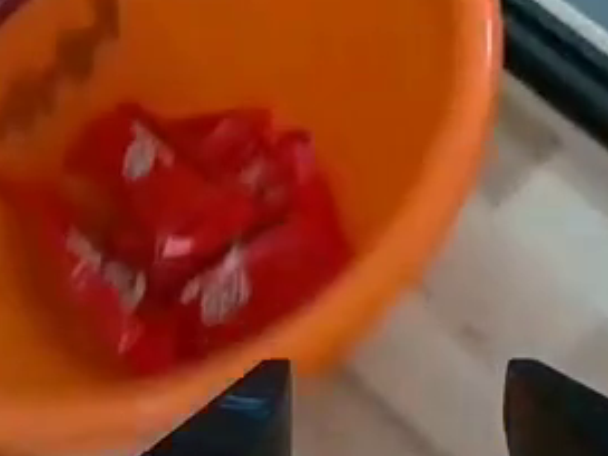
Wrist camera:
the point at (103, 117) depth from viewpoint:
26.5 cm
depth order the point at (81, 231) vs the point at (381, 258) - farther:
The point at (81, 231)
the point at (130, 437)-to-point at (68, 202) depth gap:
12.3 cm
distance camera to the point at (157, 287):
22.5 cm
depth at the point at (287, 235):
23.4 cm
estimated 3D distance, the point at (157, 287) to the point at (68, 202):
5.0 cm
